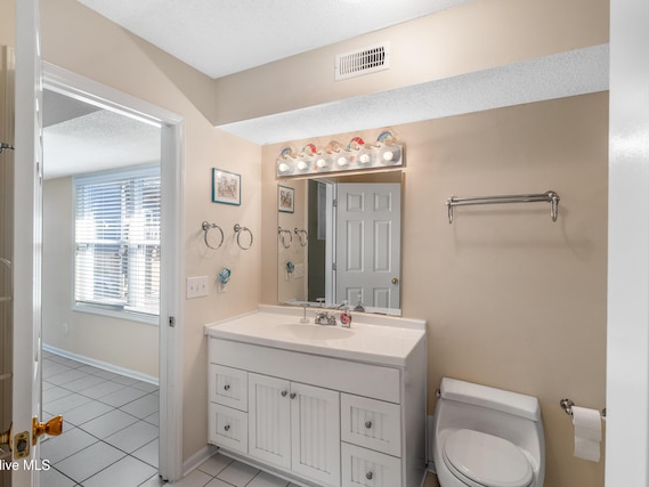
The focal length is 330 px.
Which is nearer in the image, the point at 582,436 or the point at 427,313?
the point at 582,436

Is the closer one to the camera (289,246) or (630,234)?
(630,234)

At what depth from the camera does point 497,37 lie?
148 cm

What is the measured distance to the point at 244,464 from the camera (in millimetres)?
2056

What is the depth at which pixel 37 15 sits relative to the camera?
0.71 m

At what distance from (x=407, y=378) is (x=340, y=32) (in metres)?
1.80

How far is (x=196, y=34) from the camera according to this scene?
67.6 inches

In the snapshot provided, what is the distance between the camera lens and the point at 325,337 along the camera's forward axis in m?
2.20

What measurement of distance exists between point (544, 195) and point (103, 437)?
3293mm

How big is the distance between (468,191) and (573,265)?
0.65 meters

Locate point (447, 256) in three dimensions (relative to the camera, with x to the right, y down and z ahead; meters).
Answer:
(0.75, 0.08, 2.04)

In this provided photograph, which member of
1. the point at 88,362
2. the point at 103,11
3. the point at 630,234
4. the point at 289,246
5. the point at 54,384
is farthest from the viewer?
the point at 88,362

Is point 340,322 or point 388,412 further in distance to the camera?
point 340,322

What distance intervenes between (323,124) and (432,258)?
110 centimetres

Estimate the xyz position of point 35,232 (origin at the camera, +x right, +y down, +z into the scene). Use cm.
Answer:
(-68, -3, 76)

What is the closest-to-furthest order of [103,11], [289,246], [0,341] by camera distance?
[0,341], [103,11], [289,246]

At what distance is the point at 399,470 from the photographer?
1576 millimetres

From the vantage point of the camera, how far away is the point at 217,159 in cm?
219

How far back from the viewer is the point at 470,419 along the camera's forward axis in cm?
186

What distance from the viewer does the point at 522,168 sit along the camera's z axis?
73.3 inches

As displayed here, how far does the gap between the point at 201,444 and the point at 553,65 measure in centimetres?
278

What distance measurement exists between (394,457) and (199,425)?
4.03 ft

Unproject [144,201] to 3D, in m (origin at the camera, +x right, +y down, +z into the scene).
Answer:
(-1.90, -0.44, 3.41)
